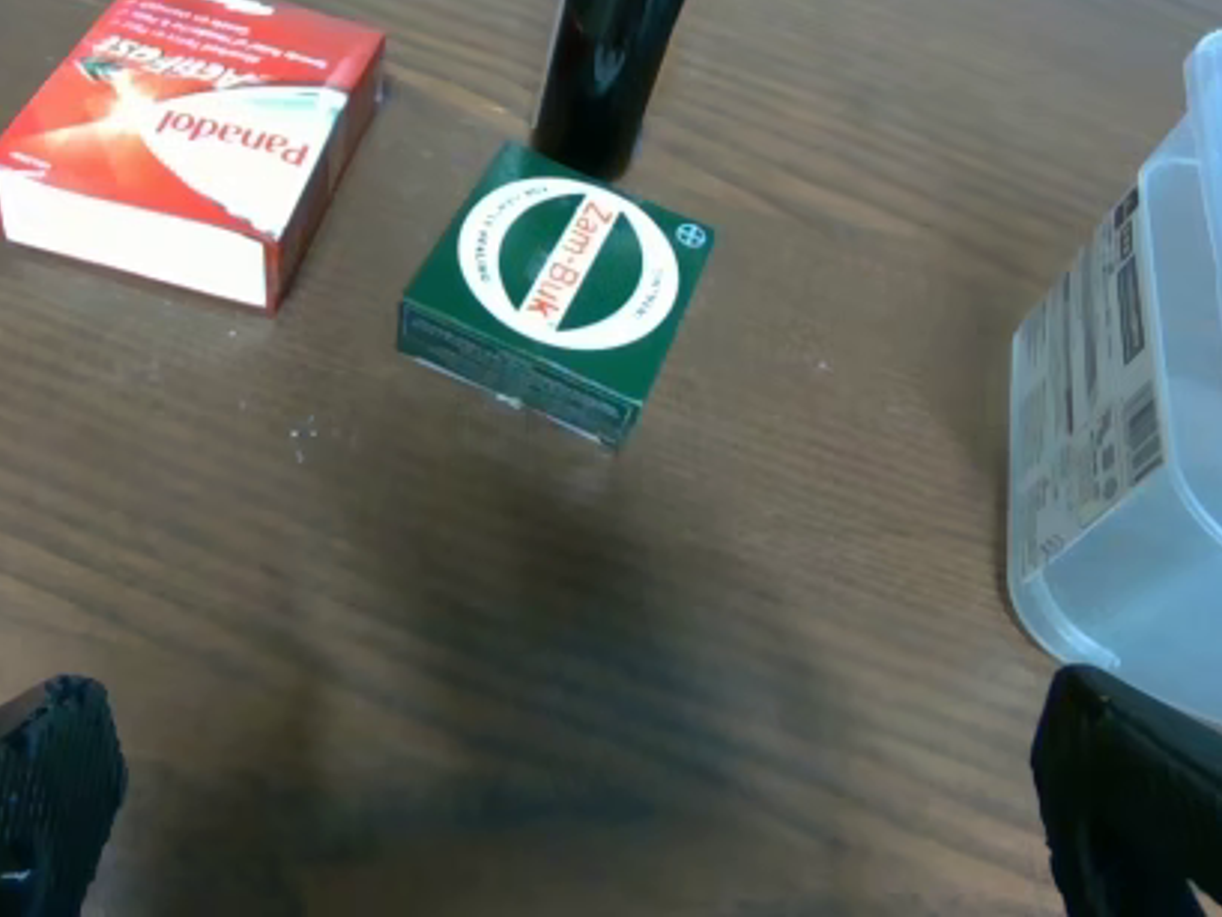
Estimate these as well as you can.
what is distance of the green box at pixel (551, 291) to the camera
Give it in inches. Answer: I'd say 9.3 in.
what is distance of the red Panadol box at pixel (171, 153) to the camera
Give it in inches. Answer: I'd say 9.2 in.
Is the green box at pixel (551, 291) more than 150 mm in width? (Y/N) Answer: N
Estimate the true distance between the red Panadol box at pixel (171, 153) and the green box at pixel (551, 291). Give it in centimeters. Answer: Roughly 9.7 cm in a straight line.
